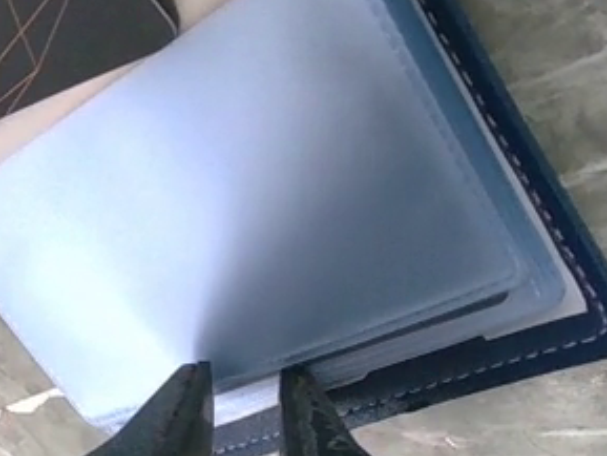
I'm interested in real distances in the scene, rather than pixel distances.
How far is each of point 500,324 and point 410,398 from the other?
0.02 metres

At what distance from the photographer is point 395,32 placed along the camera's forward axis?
11.7 centimetres

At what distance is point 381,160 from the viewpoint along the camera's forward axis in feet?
0.41

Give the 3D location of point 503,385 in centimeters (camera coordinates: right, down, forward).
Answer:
(3.1, 2.5, 14.1)

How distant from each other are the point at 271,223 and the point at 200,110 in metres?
0.02

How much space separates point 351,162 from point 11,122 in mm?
55

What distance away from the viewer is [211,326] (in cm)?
14.5

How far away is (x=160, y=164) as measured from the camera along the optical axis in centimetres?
13.5

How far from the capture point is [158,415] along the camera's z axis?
11.5 cm

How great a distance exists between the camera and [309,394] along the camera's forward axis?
0.12 m

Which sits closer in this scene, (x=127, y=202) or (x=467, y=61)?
(x=467, y=61)

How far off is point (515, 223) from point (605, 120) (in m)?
0.02

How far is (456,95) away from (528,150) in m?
0.01

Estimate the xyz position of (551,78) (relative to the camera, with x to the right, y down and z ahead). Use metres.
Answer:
(0.031, -0.019, 0.117)

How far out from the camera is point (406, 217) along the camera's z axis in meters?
0.13

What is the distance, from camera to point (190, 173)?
0.440ft

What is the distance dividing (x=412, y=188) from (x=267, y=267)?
0.03 meters

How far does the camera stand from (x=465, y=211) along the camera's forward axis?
12.5 centimetres

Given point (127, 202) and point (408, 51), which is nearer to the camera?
point (408, 51)

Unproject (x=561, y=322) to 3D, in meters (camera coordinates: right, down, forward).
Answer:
(0.037, 0.013, 0.128)
